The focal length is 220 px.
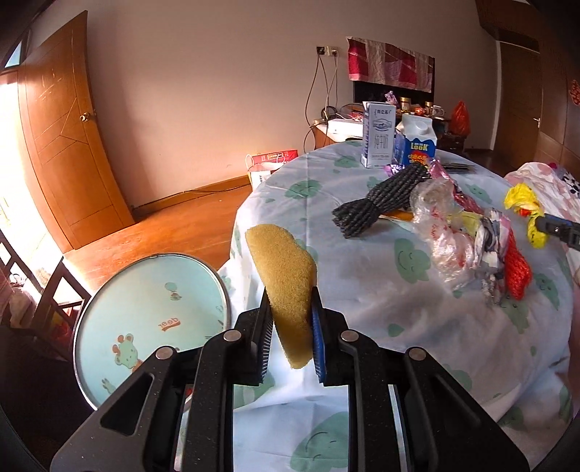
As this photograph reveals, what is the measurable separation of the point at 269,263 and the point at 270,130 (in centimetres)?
167.2

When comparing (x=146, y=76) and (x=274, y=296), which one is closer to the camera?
(x=274, y=296)

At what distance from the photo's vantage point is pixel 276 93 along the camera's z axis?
1.388 m

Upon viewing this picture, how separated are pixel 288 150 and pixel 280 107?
365mm

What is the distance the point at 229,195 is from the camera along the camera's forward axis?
164.2 centimetres

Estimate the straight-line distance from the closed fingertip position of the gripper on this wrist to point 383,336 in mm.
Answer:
82

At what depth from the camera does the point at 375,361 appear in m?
0.062

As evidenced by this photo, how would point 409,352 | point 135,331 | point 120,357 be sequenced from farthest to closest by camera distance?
point 135,331
point 120,357
point 409,352

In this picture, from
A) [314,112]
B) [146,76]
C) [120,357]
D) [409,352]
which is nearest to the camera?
[409,352]

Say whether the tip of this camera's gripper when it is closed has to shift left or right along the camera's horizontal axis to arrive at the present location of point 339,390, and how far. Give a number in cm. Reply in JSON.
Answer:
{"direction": "right", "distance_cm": 3.5}

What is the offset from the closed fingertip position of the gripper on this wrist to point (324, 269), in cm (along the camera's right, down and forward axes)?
(3.2, -0.6, 7.8)

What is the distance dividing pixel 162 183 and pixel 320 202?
1.648m

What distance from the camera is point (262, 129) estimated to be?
5.039 ft

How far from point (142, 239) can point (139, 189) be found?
0.443m

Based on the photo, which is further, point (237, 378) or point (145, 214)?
point (145, 214)

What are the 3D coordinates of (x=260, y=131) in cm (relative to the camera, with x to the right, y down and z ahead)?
(-22.8, -80.7, 154.2)

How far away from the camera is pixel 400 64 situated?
124.2 cm

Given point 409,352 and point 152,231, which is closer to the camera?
point 409,352

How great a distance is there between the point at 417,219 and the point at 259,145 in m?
1.630

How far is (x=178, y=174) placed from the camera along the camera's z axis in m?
1.528

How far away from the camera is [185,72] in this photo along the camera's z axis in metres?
1.089

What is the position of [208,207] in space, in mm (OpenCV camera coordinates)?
(-590, -222, 1540)

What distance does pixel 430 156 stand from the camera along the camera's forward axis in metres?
0.372

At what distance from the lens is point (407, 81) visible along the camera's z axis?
1.347 metres

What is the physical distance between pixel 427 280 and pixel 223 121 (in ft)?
5.338

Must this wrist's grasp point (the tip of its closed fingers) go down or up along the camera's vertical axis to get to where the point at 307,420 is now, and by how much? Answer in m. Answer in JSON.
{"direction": "down", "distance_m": 0.114}

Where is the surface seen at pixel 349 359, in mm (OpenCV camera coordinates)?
(21, 43, 70)
